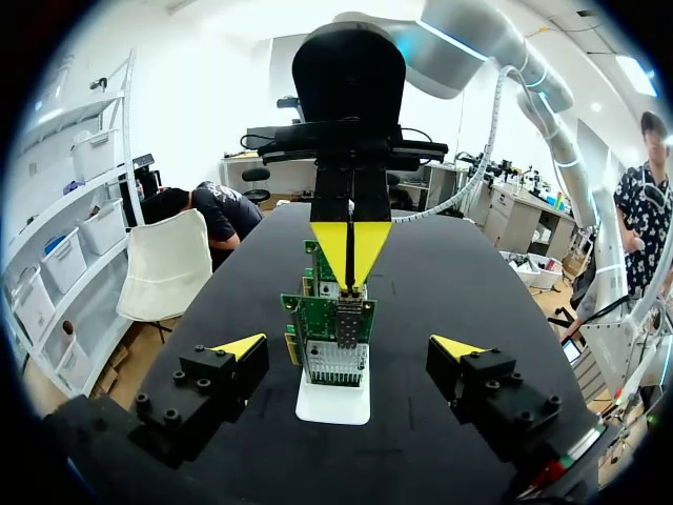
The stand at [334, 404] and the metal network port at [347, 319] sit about 0.138 metres from each other.
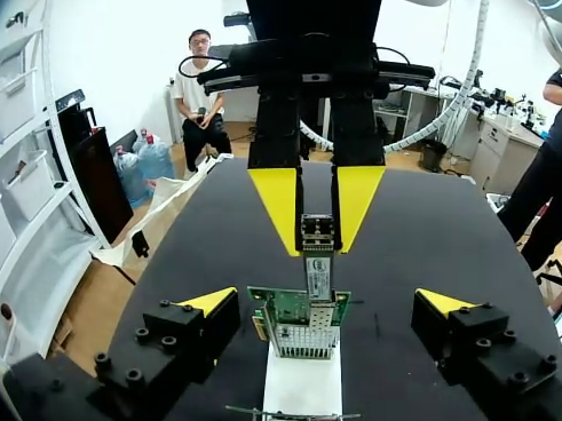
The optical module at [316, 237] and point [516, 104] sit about 3.096 metres from each other.
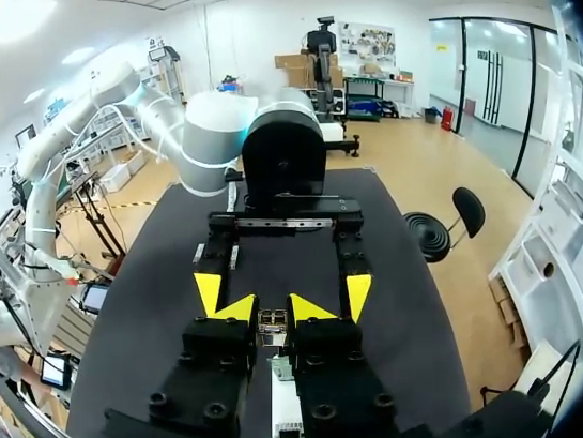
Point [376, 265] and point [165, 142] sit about 0.461 metres from each other.
